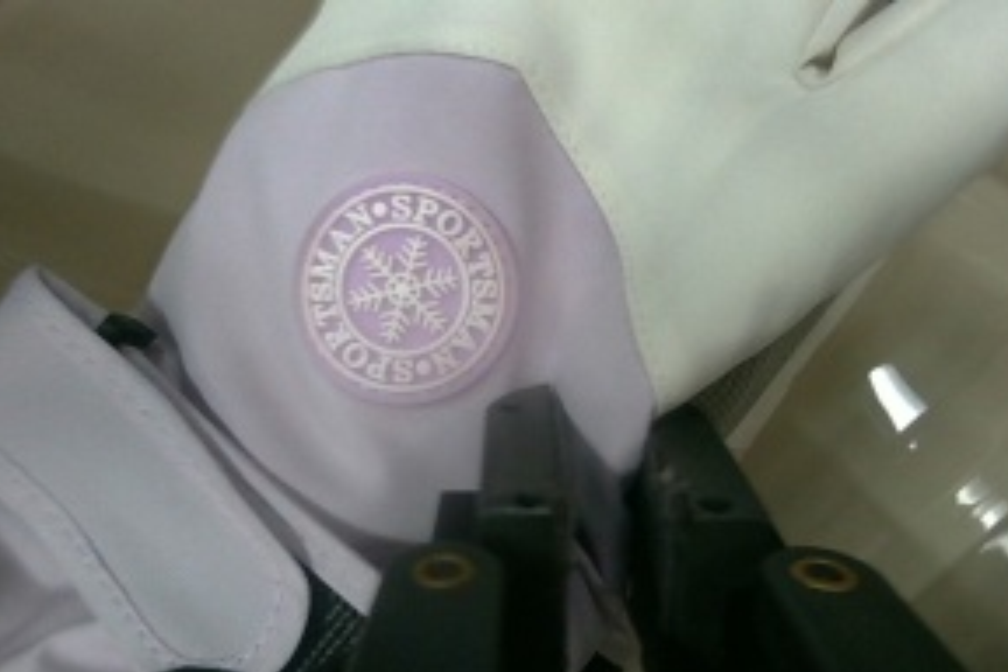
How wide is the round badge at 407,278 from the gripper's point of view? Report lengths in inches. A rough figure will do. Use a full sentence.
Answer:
The physical width of the round badge at 407,278 comes out to 1in.
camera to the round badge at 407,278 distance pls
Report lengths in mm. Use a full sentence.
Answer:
From the lens, the round badge at 407,278 is about 83mm away.
